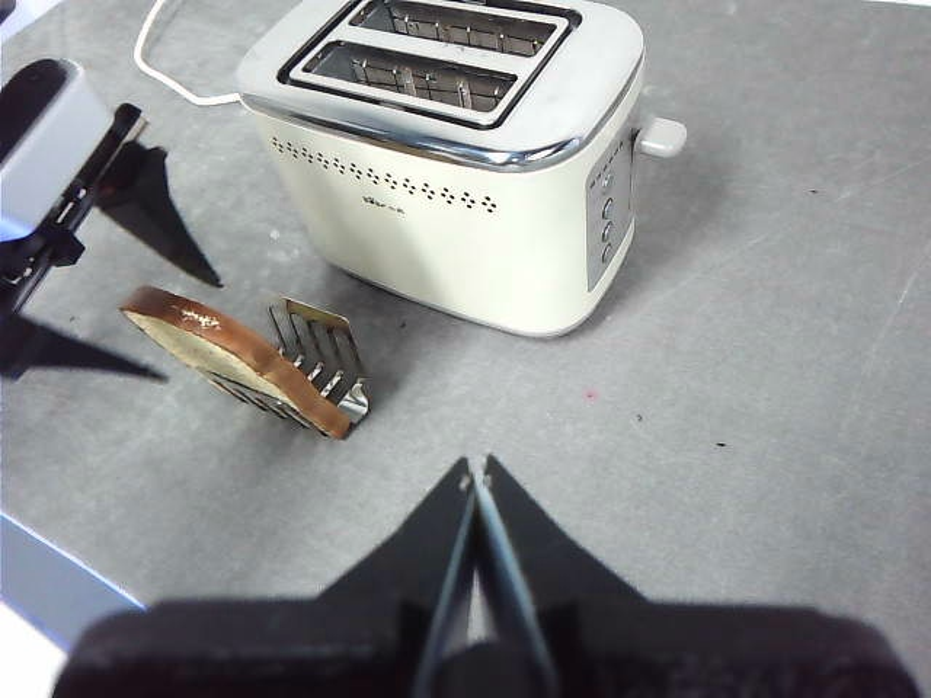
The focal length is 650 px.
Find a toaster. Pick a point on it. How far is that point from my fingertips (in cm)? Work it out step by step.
Where the fingertips would meet: pixel (482, 504), depth ~ 12.3 cm
Toaster: pixel (454, 149), depth ~ 35.4 cm
Ahead = object depth - fingertip depth = 35.4 - 12.3 = 23.1 cm
Right of the fingertips ~ -1.3 cm
Down from the fingertips ~ -13.6 cm
Total distance = sqrt(ahead**2 + right**2 + down**2) = sqrt(23.1**2 + (-1.3)**2 + (-13.6)**2) = 26.8 cm
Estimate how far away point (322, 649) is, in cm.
5.3
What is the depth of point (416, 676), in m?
0.07
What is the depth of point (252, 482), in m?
0.47
